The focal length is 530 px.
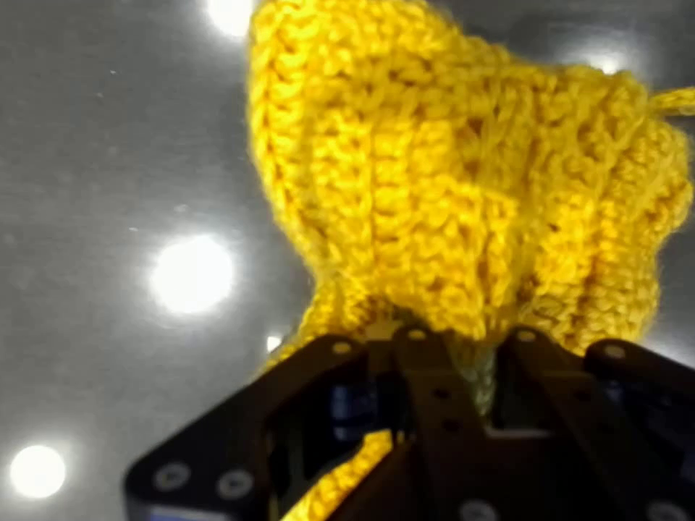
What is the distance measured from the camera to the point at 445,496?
2.82 inches

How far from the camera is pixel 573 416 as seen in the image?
3.62 inches

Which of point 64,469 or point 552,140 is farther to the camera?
point 64,469

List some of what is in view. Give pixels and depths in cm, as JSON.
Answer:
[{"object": "hat", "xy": [448, 180], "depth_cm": 13.5}]

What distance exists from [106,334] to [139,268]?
0.029 metres

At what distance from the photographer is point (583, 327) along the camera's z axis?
150 millimetres

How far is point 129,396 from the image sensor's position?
8.04 inches

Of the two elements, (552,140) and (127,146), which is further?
(127,146)

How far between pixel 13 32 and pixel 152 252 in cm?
9.4

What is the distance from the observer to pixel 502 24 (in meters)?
0.185

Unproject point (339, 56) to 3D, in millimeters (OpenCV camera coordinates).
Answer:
(-2, -55, 143)

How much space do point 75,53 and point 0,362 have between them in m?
0.121

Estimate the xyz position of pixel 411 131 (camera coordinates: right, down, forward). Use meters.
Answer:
(0.016, -0.033, 0.137)

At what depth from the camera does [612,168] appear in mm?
149

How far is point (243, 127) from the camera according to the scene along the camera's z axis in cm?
19.2

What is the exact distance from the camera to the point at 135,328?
0.201 m

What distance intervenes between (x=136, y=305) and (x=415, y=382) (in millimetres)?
136
